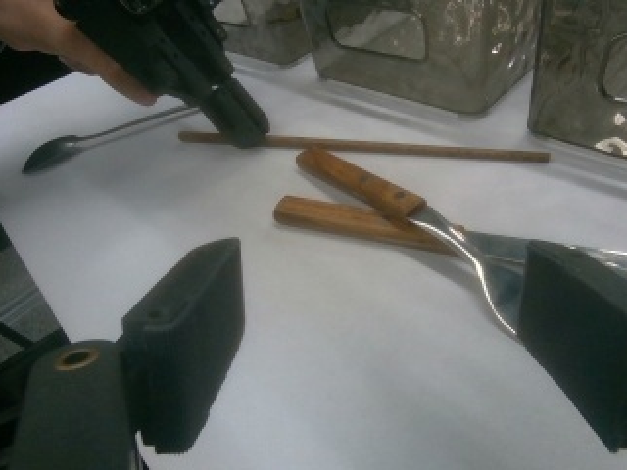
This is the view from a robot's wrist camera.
Quick sanity check: the surface at x=498, y=32 more than 30 cm out from the camera? True or false?
Answer:
False
Distance from camera to the surface at x=163, y=104: does it exceed 20 cm? True or false?
Answer:
True
Measure the straight-line distance from the wooden-handled fork at x=373, y=192 to the metal spoon at x=85, y=141. (in centimeters)
Answer:
Approximately 27.1 cm
Find the depth of the wooden-handled fork at x=373, y=192. (in centimeters)
Answer:
Approximately 20.6 cm
Would you say the surface at x=575, y=375 is behind the metal spoon at x=85, y=141, depth-wise, from the camera's view? True or false?
Answer:
False
